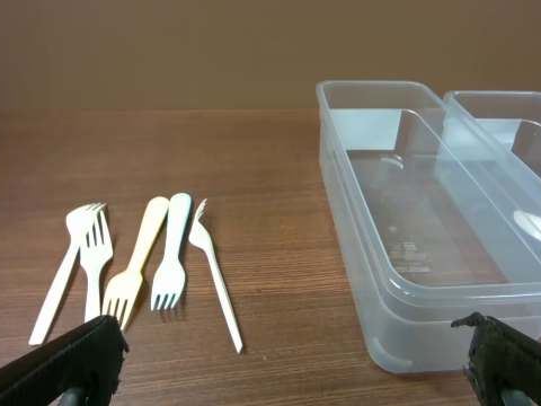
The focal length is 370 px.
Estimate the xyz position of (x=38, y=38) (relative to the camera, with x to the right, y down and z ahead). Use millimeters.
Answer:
(-325, -232, 539)

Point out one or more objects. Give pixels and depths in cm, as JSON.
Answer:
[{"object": "forks", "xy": [140, 265], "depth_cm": 32.7}, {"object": "empty container", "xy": [445, 226], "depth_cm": 36.5}]

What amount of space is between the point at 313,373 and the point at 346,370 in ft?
0.075

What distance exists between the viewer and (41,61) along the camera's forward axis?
0.557m

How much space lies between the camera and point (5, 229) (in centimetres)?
37.5

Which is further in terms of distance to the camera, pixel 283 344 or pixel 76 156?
pixel 76 156

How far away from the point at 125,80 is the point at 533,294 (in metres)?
0.586

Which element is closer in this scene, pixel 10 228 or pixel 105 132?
pixel 10 228

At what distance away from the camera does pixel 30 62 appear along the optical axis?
55.8 centimetres

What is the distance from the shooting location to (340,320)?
280 mm

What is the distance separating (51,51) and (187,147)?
253 millimetres

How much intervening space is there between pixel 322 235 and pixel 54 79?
0.485 metres

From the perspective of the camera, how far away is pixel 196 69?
22.40 inches

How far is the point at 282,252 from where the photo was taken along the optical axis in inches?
13.45

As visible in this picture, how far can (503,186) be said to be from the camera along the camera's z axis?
289 mm

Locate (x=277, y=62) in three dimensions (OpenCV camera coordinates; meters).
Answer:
(0.013, -0.217, 0.565)

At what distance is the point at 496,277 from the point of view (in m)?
0.309

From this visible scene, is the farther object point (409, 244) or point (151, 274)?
point (409, 244)
